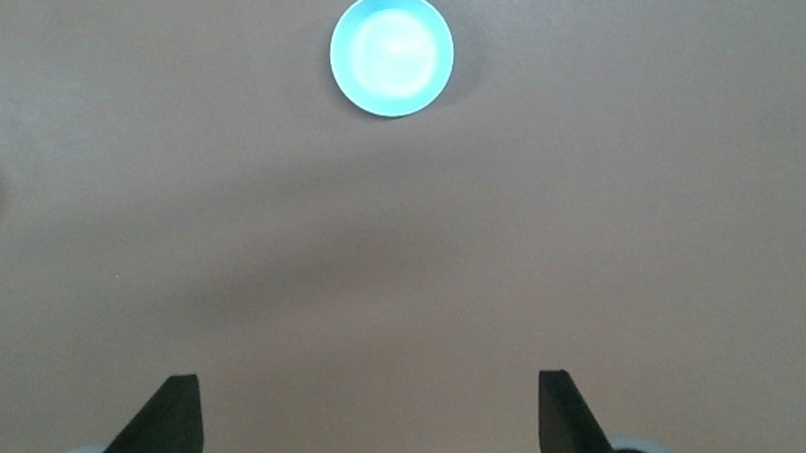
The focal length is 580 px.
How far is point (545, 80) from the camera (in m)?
0.604
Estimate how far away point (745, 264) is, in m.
0.629
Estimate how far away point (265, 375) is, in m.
0.663
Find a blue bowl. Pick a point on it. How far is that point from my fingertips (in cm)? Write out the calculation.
Where the fingertips would meet: pixel (370, 381), depth ≈ 16.4 cm
Blue bowl: pixel (393, 45), depth ≈ 59.2 cm
Forward = object depth − fingertip depth = 59.2 − 16.4 = 42.8 cm
Right of the fingertips ≈ -0.5 cm
Down from the fingertips ≈ -19.1 cm
Total distance = √(forward² + right² + down²) = √(42.8² + (-0.5)² + (-19.1)²) = 46.9 cm
